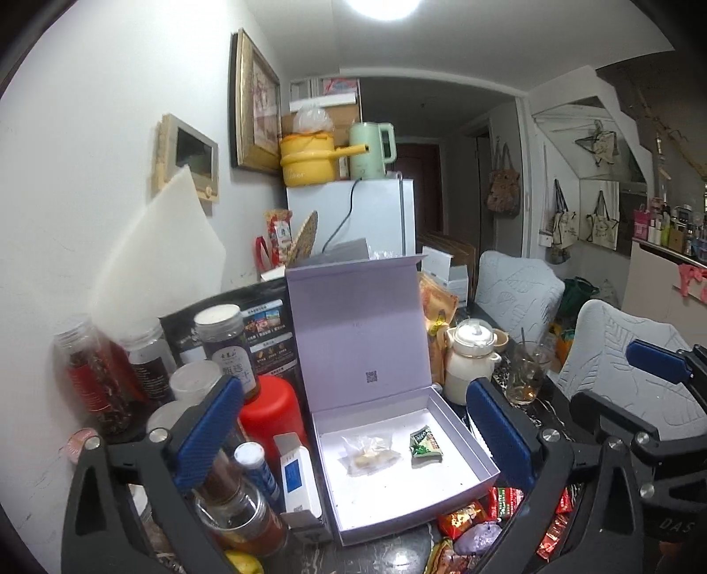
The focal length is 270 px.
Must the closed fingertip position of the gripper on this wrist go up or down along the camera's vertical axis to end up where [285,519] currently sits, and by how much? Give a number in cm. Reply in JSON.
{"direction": "down", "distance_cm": 19.3}

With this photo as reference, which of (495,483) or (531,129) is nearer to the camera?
(495,483)

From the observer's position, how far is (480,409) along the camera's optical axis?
0.093 meters

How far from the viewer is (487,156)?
249.7cm

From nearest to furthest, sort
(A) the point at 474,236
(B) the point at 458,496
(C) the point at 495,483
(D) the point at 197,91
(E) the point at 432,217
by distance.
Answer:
(B) the point at 458,496 → (C) the point at 495,483 → (D) the point at 197,91 → (A) the point at 474,236 → (E) the point at 432,217

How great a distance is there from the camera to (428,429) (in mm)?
418

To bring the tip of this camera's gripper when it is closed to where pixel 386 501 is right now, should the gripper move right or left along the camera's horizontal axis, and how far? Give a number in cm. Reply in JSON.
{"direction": "right", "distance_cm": 5.0}

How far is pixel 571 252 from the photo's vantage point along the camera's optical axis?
168.7cm

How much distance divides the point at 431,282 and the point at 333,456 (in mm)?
356

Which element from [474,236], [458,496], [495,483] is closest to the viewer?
[458,496]

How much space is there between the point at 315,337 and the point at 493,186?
233.0cm

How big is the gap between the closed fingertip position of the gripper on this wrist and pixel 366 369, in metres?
0.326

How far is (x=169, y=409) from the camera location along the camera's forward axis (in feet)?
0.634

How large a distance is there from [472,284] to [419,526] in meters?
0.978

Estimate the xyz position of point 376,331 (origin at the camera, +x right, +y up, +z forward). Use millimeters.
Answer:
(41, -56, 451)

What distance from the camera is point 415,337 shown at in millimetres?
465

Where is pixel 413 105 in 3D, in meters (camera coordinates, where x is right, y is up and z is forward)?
(0.580, 1.821, 2.042)

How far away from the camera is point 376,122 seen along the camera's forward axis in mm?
2696

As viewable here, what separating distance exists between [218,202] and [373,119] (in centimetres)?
273.8

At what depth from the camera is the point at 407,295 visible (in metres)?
0.466

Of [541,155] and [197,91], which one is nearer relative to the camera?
[197,91]

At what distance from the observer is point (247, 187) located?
0.803 metres

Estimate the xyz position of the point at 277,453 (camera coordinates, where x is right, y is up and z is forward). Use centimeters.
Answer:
(-10.0, -20.9, 31.3)

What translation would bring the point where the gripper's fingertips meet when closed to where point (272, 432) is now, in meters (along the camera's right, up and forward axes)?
(-0.099, -0.134, 0.172)

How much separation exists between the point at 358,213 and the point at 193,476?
3.475 ft

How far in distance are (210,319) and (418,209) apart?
3.930m

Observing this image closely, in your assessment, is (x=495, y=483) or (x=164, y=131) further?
(x=164, y=131)
